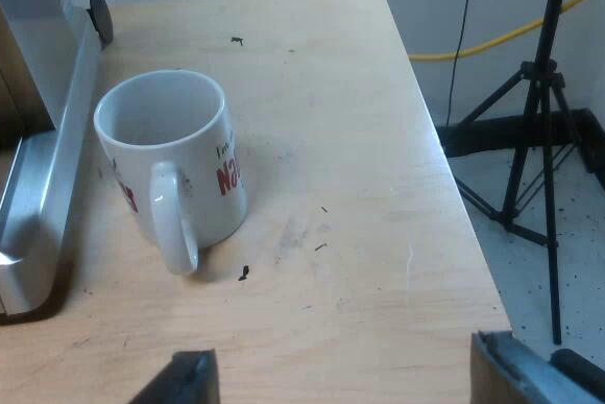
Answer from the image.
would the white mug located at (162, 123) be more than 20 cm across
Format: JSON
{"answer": false}
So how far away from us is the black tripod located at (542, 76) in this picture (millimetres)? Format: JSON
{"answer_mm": 1126}
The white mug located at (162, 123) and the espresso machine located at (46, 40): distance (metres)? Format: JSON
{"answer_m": 0.114}
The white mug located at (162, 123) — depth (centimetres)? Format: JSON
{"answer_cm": 44.8}
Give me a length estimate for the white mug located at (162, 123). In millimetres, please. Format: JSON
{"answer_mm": 122}
